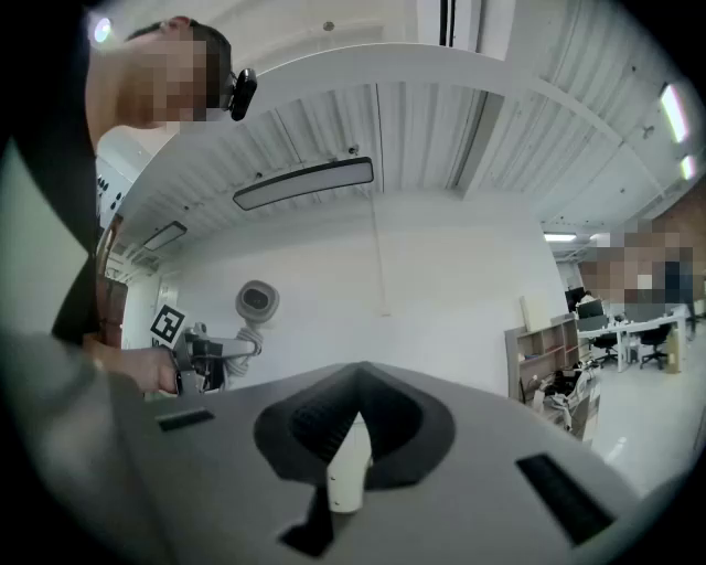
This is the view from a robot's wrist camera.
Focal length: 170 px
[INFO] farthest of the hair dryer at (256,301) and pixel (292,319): pixel (292,319)
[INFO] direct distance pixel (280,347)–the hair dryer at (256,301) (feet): 4.5
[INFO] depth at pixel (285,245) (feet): 5.7
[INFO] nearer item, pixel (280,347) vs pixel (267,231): pixel (280,347)
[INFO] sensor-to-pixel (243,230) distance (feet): 6.4
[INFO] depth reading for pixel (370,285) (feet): 4.7
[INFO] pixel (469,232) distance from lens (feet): 4.8
